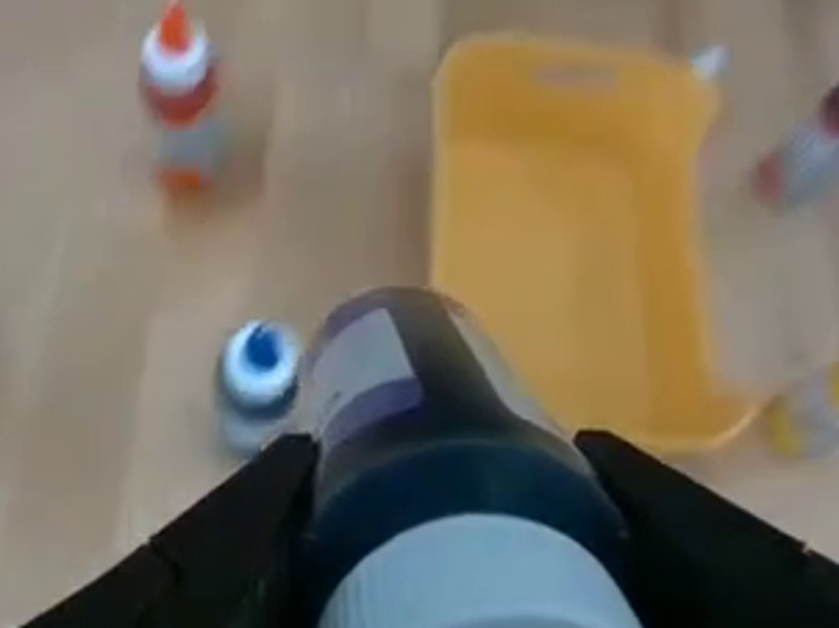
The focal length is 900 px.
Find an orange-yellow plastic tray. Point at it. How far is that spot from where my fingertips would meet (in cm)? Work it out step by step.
Where the fingertips would meet: at (442, 463), depth ~ 11.0 cm
Orange-yellow plastic tray: at (576, 120), depth ~ 49.4 cm
Forward = object depth - fingertip depth = 49.4 - 11.0 = 38.4 cm
Right of the fingertips ~ 10.9 cm
Down from the fingertips ~ -12.1 cm
Distance = sqrt(forward**2 + right**2 + down**2) = sqrt(38.4**2 + 10.9**2 + (-12.1)**2) = 41.7 cm
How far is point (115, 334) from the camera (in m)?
0.440
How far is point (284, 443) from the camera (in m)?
0.097
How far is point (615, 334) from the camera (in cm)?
47.4
